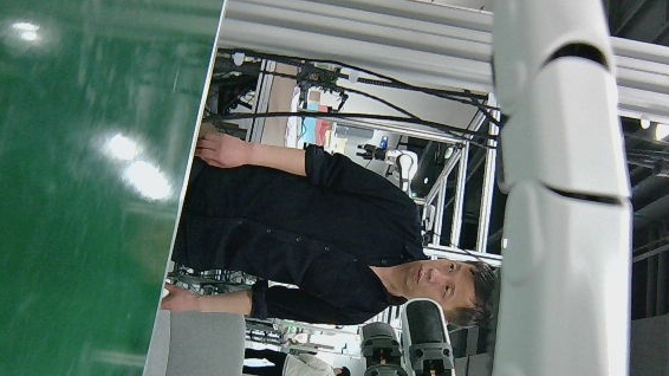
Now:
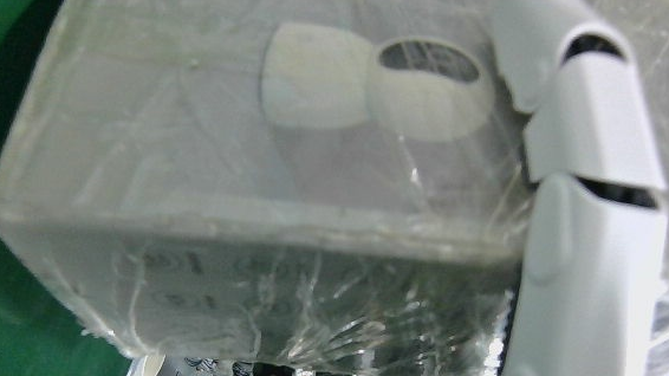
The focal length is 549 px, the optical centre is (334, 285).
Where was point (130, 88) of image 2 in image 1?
out of view
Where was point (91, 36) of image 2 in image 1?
out of view
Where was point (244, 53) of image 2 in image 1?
out of view
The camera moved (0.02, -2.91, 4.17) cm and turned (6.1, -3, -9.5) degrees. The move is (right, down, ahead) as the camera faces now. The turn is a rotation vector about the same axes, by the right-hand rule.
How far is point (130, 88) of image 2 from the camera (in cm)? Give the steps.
In image 1: out of view, so can't triangulate
Estimated depth ≈ 8.6 cm
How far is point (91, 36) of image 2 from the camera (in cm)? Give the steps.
In image 1: out of view, so can't triangulate
Estimated depth ≈ 8.9 cm
